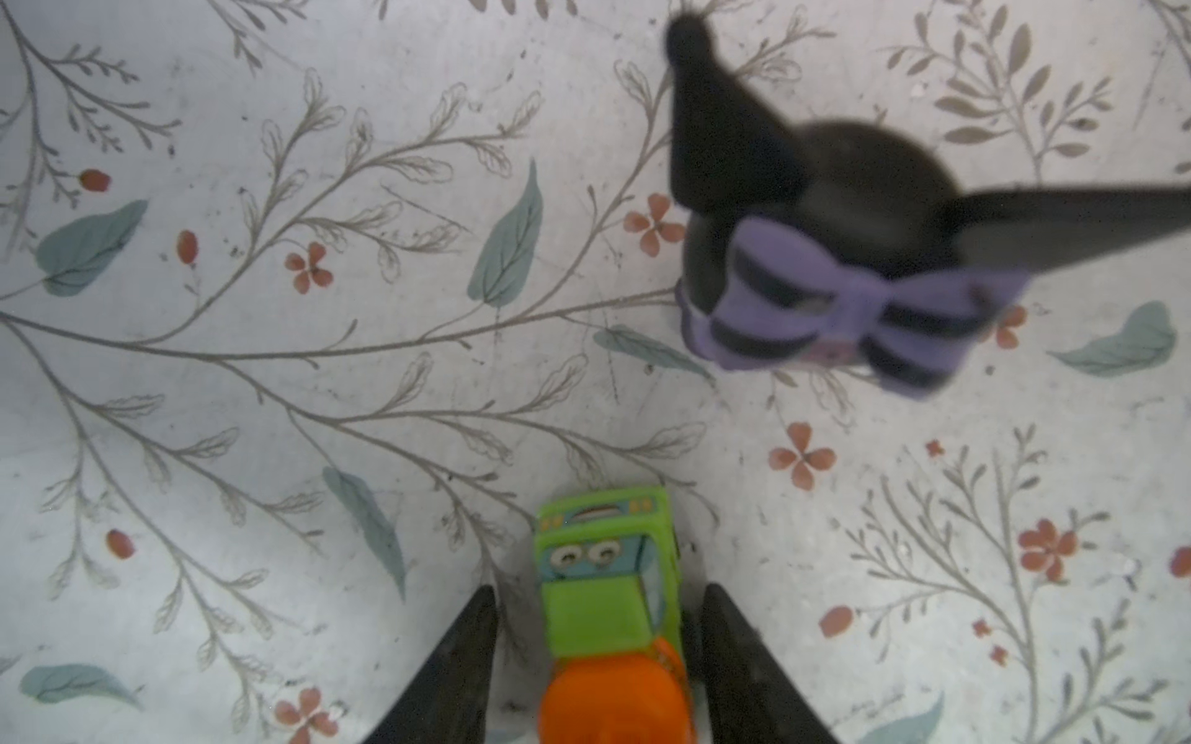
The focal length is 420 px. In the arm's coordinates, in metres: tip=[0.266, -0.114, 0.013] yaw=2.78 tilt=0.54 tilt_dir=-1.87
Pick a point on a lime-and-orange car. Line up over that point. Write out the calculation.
Lime-and-orange car: at (605, 549)
Where the gripper would land: (592, 614)
Error right in the picture ~ 0.003 m
Error up in the picture ~ 0.019 m
Picture right, in the arm's axes = (cos(yaw), sin(yaw)) = (cos(2.78), sin(2.78)) = (-0.935, 0.354)
Picture up, in the arm's axes = (-sin(yaw), cos(yaw)) = (-0.354, -0.935)
Move = error right * picture right + error up * picture up = 0.003 * (-0.935, 0.354) + 0.019 * (-0.354, -0.935) = (-0.010, -0.017) m
Target = tip + move = (0.266, -0.114) + (-0.010, -0.017) = (0.256, -0.131) m
Length of the move = sqrt((-0.010)**2 + (-0.017)**2) = 0.01972 m
Lined up before moving (within 0.02 m)? 0.01972 < 0.02, so yes
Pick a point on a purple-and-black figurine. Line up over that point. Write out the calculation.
Purple-and-black figurine: at (796, 285)
Where the gripper would land: (592, 614)
Error right in the picture ~ 0.024 m
Error up in the picture ~ 0.056 m
Picture right, in the arm's axes = (cos(yaw), sin(yaw)) = (cos(2.78), sin(2.78)) = (-0.935, 0.354)
Picture up, in the arm's axes = (-sin(yaw), cos(yaw)) = (-0.354, -0.935)
Move = error right * picture right + error up * picture up = 0.024 * (-0.935, 0.354) + 0.056 * (-0.354, -0.935) = (-0.042, -0.044) m
Target = tip + move = (0.266, -0.114) + (-0.042, -0.044) = (0.224, -0.158) m
Length of the move = sqrt((-0.042)**2 + (-0.044)**2) = 0.061 m
Lined up before moving (within 0.02 m)? 0.061 >= 0.02, so no
